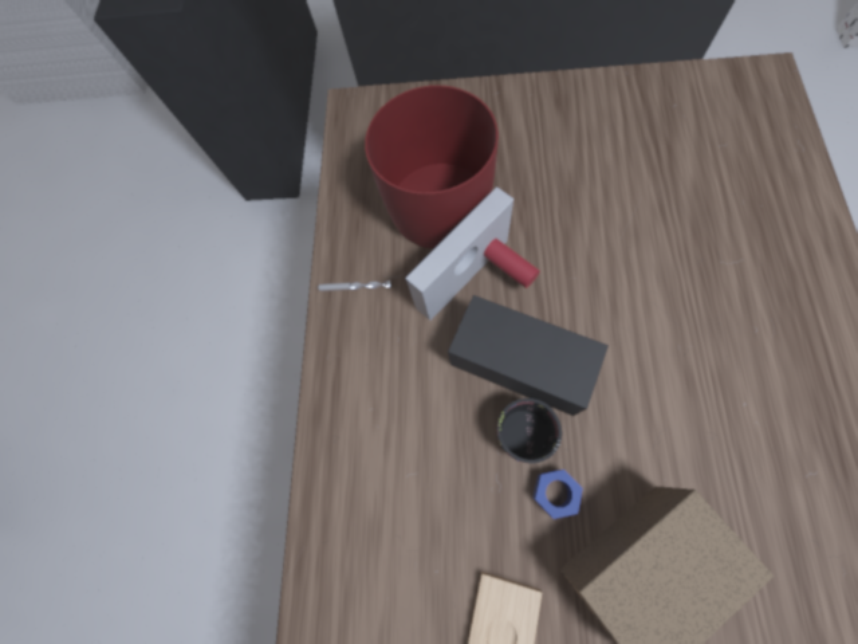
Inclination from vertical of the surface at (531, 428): 90°
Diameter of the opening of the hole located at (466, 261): 4 cm
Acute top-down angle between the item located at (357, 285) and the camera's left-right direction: 1°
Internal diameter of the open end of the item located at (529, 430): 5 cm
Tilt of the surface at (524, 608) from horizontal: 0°
